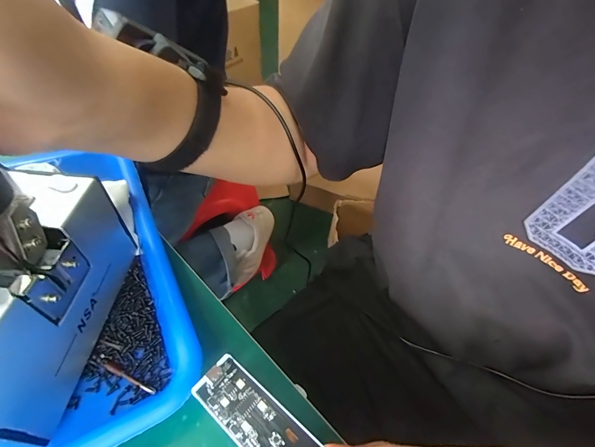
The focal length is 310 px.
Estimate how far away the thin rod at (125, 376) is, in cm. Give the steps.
Endpoints: (99, 358), (153, 394)
Real size ~ 3.9 cm
Apparent size = sqrt((153 - 99)**2 + (394 - 358)**2) = 65 px
Depth = focal length * real size / apparent size = 310 * 3.9 / 65 = 18.6 cm
